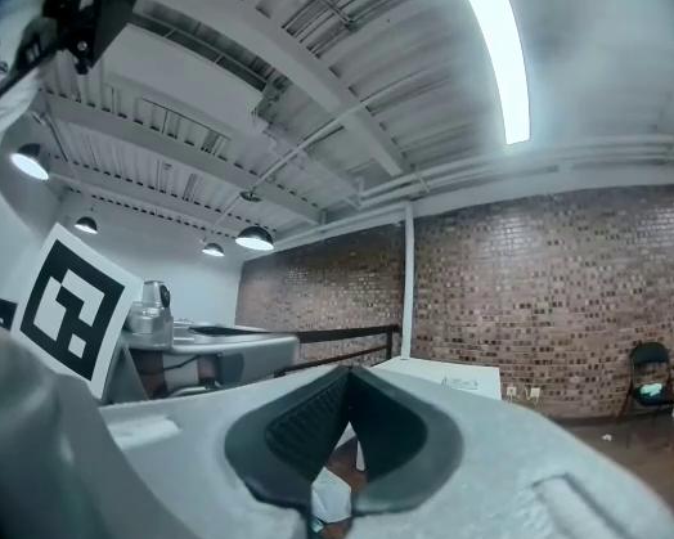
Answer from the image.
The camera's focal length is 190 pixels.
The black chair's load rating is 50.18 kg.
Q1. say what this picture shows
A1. A wide-angle view past a gripper's dark fingers into a room with brick walls, hanging lamps and an exposed white ceiling.

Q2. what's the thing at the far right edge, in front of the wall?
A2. It's a black chair with something light green on its seat.

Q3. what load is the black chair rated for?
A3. 50.18 kg

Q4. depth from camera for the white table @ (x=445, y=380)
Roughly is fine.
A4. It's about 1.0 m away.

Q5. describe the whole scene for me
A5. The gripper's dark fingers are at the bottom center, with a large black-and-white square marker off to the left. Behind them are a white tabletop, a dark railing and a brick wall with a white vertical pipe. Dome-shaped lamps and a bright light strip hang under a ceiling of exposed beams and pipes.

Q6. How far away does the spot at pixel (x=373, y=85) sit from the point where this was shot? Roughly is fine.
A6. Close to 1.3 m.

